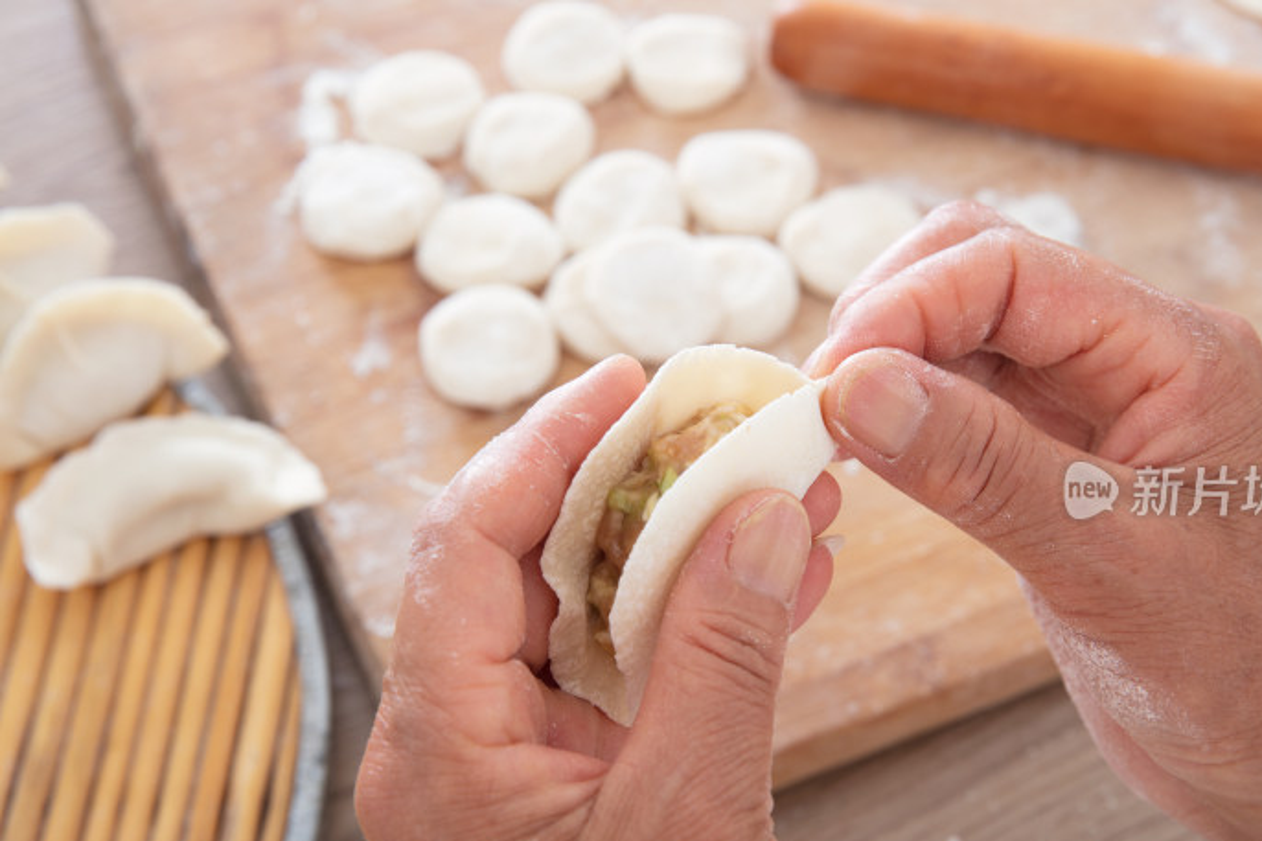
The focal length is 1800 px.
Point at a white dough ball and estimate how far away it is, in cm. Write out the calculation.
Position in the image: (488, 243)
Edge pixels: (414, 253), (562, 238)
Size in the image = sqrt((562 - 414)^2 + (253 - 238)^2) = 149 px
Actual size ≈ 3.9 cm
Distance = focal length * actual size / size in the image = 1800 * 3.9 / 149 = 47.1 cm
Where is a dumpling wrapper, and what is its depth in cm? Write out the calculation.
Position in the image: (677, 510)
Edge pixels: (560, 683), (773, 359)
Size in the image = sqrt((773 - 560)^2 + (683 - 359)^2) = 388 px
Actual size ≈ 6.9 cm
Distance = focal length * actual size / size in the image = 1800 * 6.9 / 388 = 32.0 cm
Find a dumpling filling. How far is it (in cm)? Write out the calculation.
Position in the image: (644, 501)
Edge pixels: (589, 624), (722, 402)
Size in the image = sqrt((722 - 589)^2 + (624 - 402)^2) = 259 px
Actual size ≈ 4.7 cm
Distance = focal length * actual size / size in the image = 1800 * 4.7 / 259 = 32.7 cm
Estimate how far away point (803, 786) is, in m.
0.415
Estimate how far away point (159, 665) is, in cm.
39.9
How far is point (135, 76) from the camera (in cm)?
51.6
